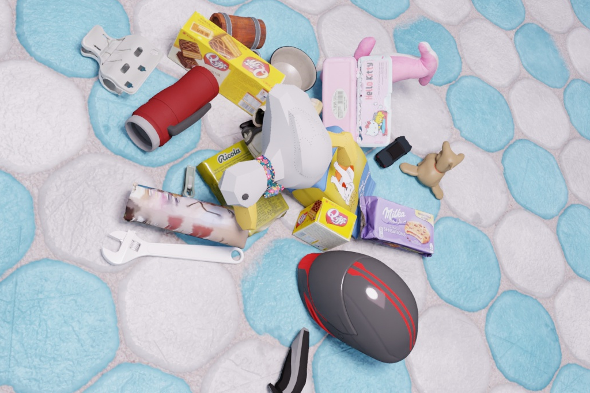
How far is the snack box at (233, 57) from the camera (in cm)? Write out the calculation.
Endpoints: (180, 30), (268, 92)
Real size: about 22.7 cm
Apparent size = sqrt((268 - 180)^2 + (92 - 30)^2) = 108 px
Focal length: about 530 px
Distance from the camera = focal length * real size / apparent size = 530 * 22.7 / 108 = 111.4 cm
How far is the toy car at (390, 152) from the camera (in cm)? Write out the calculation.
Endpoints: (377, 163), (407, 141)
Real size: about 9.0 cm
Apparent size = sqrt((407 - 377)^2 + (163 - 141)^2) = 37 px
Distance from the camera = focal length * real size / apparent size = 530 * 9.0 / 37 = 128.9 cm
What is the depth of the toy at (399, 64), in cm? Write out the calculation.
Endpoints: (353, 57), (438, 65)
Real size: about 19.5 cm
Apparent size = sqrt((438 - 353)^2 + (65 - 57)^2) = 85 px
Distance from the camera = focal length * real size / apparent size = 530 * 19.5 / 85 = 121.6 cm
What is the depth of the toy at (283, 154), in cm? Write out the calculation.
Endpoints: (311, 104), (244, 223)
Real size: about 24.5 cm
Apparent size = sqrt((311 - 244)^2 + (223 - 104)^2) = 137 px
Distance from the camera = focal length * real size / apparent size = 530 * 24.5 / 137 = 94.8 cm
